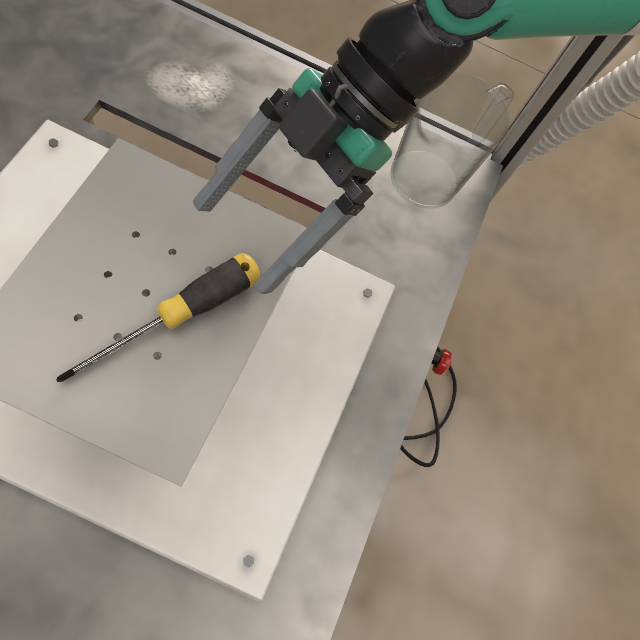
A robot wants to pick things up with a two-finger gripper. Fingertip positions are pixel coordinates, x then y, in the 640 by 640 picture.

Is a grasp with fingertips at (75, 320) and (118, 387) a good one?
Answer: No

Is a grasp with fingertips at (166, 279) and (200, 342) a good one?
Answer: Yes

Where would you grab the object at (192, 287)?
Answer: [[149, 304], [175, 342]]

